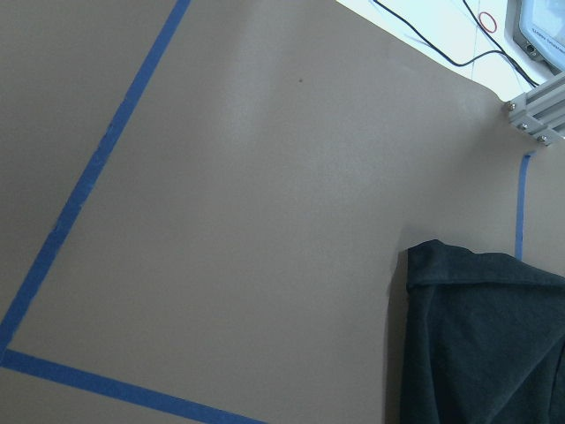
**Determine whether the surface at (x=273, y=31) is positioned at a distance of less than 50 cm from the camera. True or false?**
true

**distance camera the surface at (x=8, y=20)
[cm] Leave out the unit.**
29.0

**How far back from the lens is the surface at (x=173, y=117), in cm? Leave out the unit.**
31.9

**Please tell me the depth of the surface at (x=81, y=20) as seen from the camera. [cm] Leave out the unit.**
31.1

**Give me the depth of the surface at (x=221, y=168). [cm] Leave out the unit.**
32.2

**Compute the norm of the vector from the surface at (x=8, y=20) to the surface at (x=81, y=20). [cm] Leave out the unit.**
4.8

